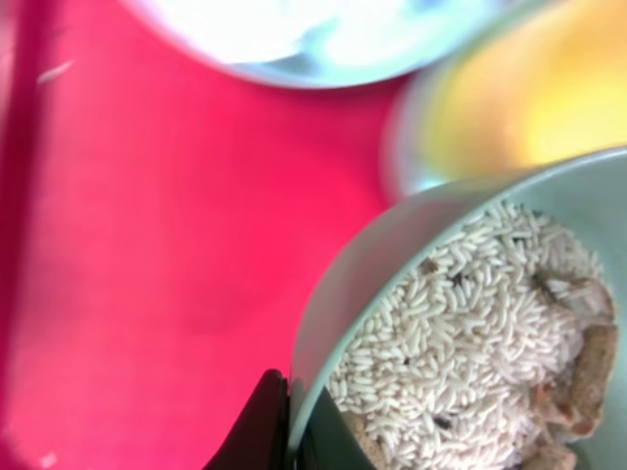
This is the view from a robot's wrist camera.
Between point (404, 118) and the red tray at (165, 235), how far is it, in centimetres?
12.3 centimetres.
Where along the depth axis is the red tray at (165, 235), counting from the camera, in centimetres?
18.8 centimetres.
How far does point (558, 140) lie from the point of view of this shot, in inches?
8.5 inches.
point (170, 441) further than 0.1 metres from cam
Yes.
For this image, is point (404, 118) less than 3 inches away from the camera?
No.
